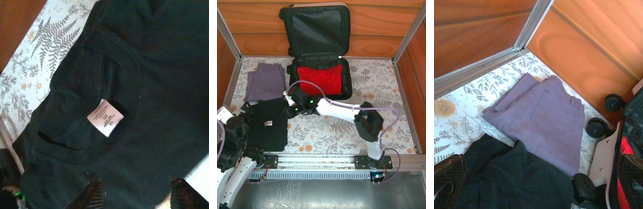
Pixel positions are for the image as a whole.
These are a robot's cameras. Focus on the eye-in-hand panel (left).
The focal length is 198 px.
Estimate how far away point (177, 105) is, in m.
0.20
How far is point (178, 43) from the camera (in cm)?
19.4
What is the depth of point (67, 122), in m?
0.26
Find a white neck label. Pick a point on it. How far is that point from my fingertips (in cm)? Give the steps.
Where the fingertips would meet: at (136, 189), depth ~ 9.6 cm
White neck label: at (105, 117), depth ~ 22.6 cm
Ahead = object depth - fingertip depth = 22.6 - 9.6 = 13.0 cm
Right of the fingertips ~ -3.4 cm
Down from the fingertips ~ -3.9 cm
Distance = sqrt(ahead**2 + right**2 + down**2) = sqrt(13.0**2 + (-3.4)**2 + (-3.9)**2) = 14.0 cm
